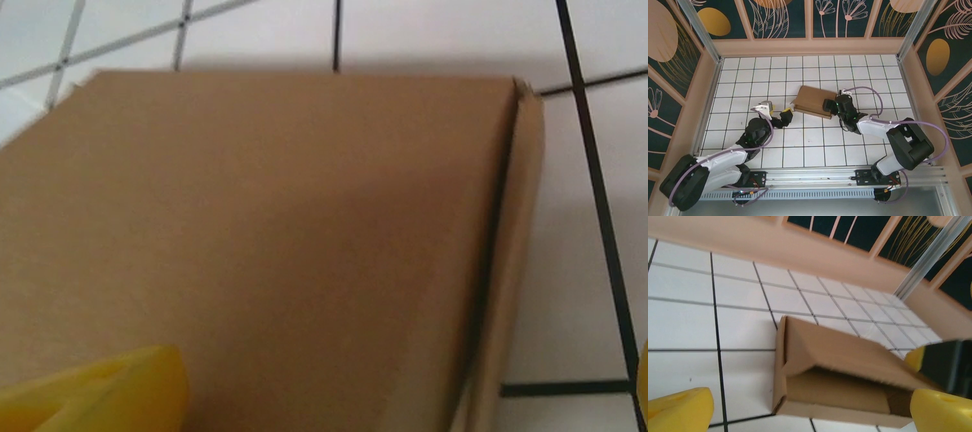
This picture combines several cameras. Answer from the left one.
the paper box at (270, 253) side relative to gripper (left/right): left
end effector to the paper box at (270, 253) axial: 4 cm
